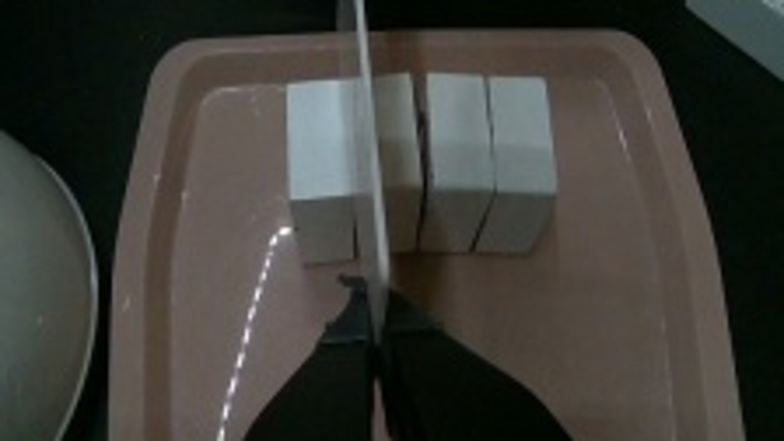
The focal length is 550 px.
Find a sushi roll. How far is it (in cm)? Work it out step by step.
Pixel: (477, 152)
Edges: (428, 161), (491, 164)
Apparent size = √((491 - 428)² + (164 - 161)²) = 63 px
Real size ≈ 2.0 cm
Depth = focal length · real size / apparent size = 550 · 2.0 / 63 = 17.5 cm
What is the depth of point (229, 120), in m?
0.223
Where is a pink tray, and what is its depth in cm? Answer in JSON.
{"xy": [617, 334], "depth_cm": 20.0}
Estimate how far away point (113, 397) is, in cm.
18.4
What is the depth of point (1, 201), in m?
0.168
